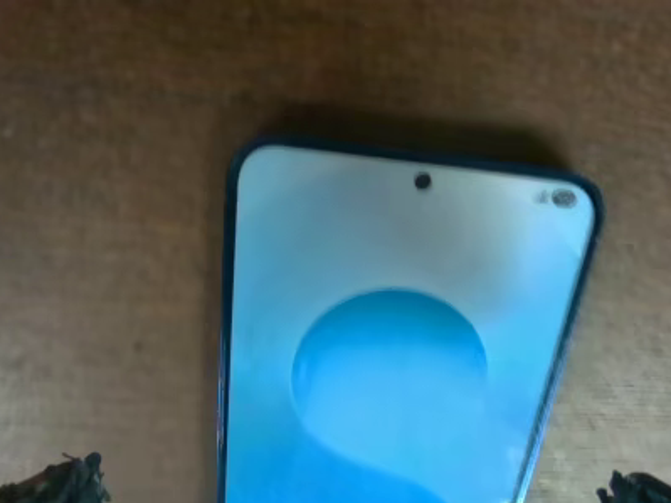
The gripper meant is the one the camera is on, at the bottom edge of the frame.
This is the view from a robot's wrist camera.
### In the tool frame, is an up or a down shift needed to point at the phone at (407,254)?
Up

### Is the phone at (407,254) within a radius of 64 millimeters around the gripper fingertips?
Yes

